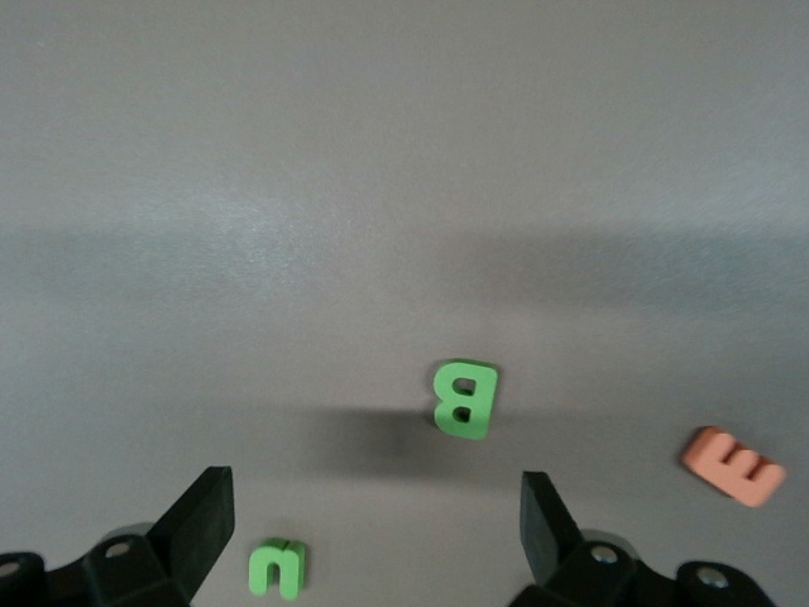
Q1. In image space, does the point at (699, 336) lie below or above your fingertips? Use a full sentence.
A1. The point at (699, 336) appears above the fingertips in the image.

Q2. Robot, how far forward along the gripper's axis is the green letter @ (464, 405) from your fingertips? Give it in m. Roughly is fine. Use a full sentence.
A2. Along the gripper's pointing direction, the green letter @ (464, 405) lies ahead of the fingertips by 0.04 m.

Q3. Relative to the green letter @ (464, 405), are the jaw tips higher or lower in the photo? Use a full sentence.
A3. In the photo, the jaw tips appear lower than the green letter @ (464, 405).

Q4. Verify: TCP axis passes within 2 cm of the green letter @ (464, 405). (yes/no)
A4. no

